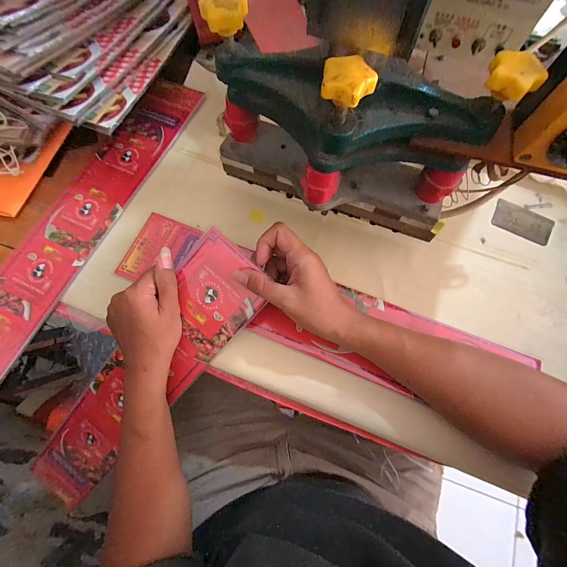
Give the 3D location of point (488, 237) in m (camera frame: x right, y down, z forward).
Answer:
(0.297, -0.067, 0.407)

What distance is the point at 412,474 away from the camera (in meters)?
0.446

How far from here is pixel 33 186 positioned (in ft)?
1.425

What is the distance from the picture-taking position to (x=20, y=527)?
1.803 ft

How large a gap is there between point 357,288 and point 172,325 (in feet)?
0.792

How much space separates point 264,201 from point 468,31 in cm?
35.2

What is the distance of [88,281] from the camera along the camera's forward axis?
38.8 centimetres

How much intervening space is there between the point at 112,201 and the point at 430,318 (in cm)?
48.6

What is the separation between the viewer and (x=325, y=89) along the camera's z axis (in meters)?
0.191

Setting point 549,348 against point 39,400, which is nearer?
point 549,348

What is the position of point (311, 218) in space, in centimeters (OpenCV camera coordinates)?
(4.2, -9.7, 42.2)

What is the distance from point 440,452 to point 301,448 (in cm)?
23.8

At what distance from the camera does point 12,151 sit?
1.349 ft

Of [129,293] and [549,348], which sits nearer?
[129,293]

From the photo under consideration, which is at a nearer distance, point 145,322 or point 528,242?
point 145,322

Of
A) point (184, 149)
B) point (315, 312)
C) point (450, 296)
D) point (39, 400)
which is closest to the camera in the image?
point (315, 312)

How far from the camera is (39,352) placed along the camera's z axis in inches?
41.76

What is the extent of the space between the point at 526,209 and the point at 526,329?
18.6 centimetres

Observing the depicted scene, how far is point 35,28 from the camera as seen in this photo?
0.329 m

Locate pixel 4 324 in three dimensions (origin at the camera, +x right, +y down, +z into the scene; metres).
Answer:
(-0.368, 0.054, 0.372)

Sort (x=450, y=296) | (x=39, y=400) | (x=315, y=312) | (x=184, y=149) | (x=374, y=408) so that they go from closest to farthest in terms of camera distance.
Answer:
(x=315, y=312) < (x=374, y=408) < (x=450, y=296) < (x=184, y=149) < (x=39, y=400)

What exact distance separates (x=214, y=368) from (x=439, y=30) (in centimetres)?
54.4

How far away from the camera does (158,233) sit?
0.409 metres
